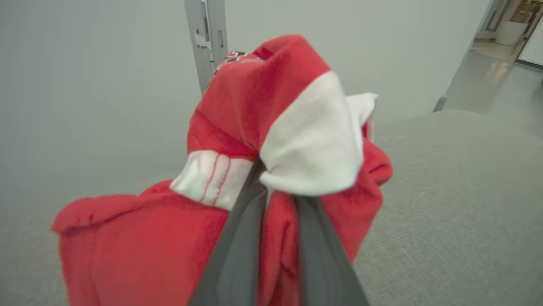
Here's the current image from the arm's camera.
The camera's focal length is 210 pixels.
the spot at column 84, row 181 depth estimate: 51.9 centimeters.
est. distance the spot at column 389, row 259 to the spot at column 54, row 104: 63.1 centimeters.
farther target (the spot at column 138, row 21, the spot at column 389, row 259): The spot at column 138, row 21.
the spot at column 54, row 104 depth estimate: 40.7 centimeters.
